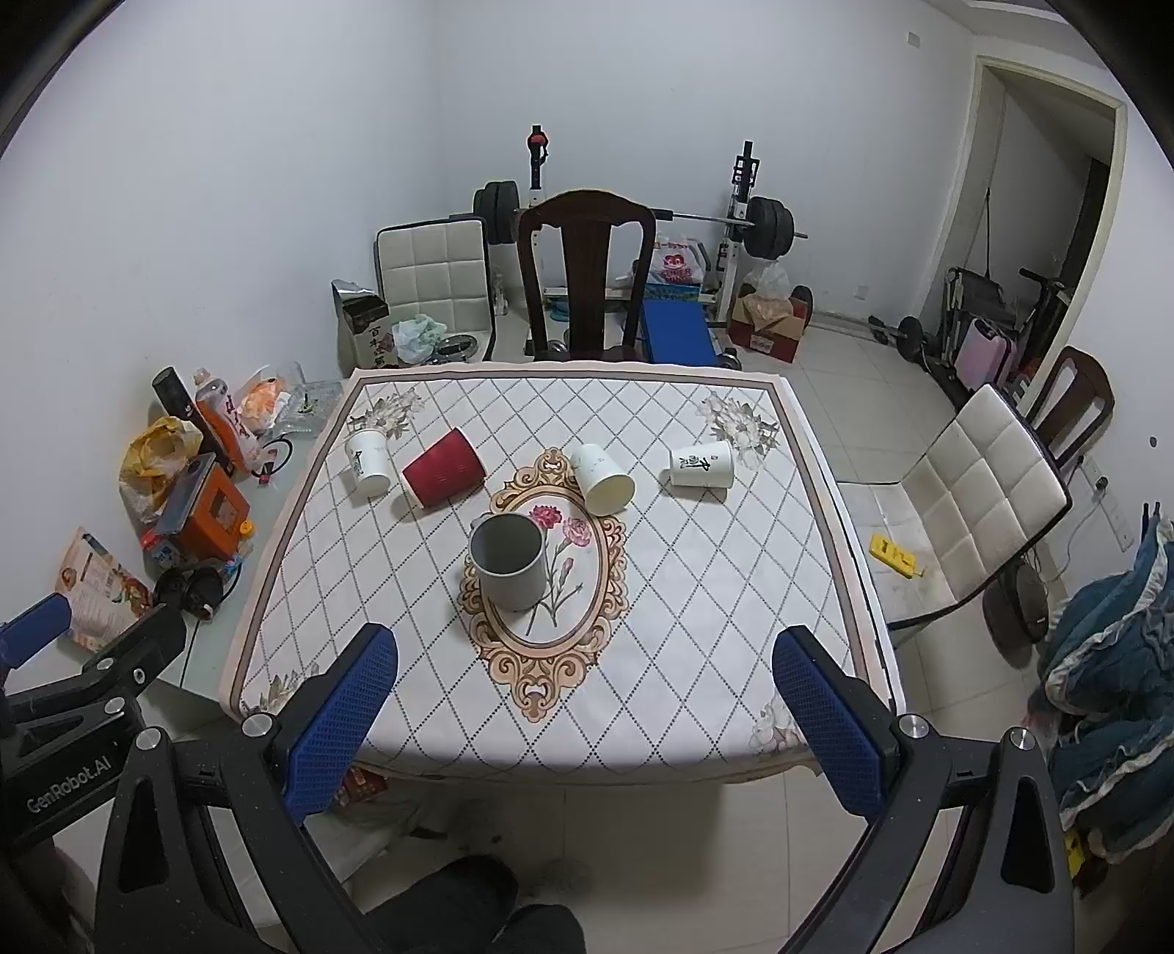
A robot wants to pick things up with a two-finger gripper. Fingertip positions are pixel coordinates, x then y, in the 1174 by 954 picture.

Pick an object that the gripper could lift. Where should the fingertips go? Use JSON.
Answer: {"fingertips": [[475, 589], [553, 572]]}

